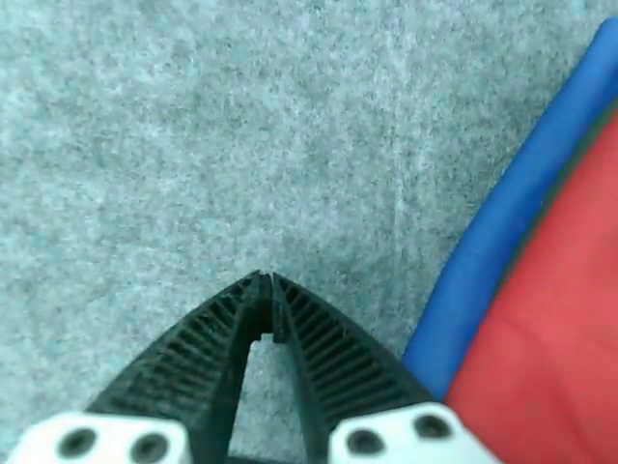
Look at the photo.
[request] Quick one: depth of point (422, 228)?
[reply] 0.139 meters or so.
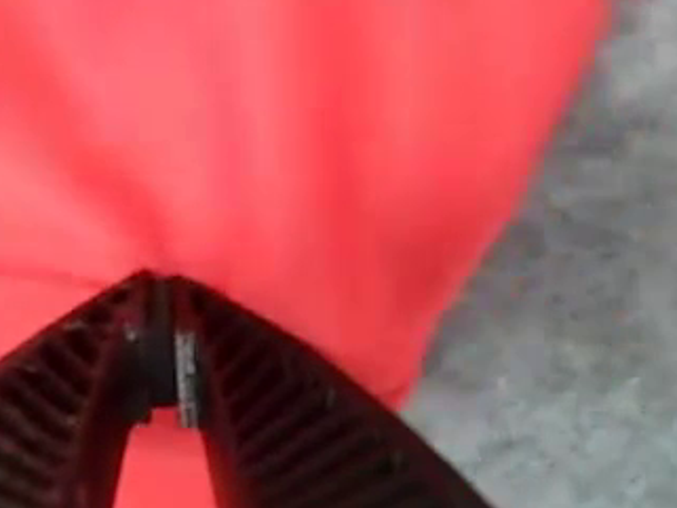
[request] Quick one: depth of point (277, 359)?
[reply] 0.113 meters or so.
